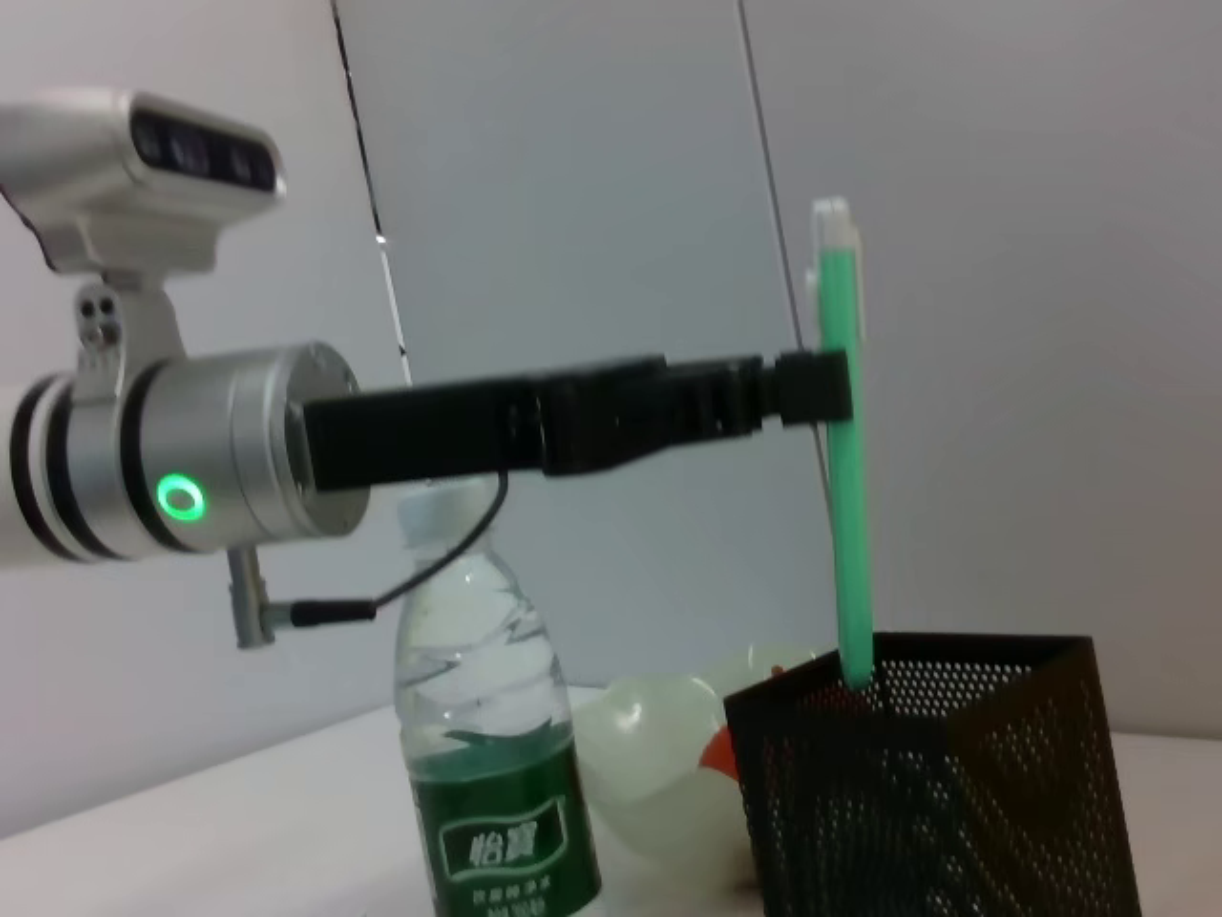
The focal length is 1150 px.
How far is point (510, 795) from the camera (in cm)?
38.4
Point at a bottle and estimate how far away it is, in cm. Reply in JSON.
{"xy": [482, 698], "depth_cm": 38.7}
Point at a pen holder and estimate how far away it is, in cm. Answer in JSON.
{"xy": [944, 791], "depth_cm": 26.5}
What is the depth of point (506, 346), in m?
0.868
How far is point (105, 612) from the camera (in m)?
0.810
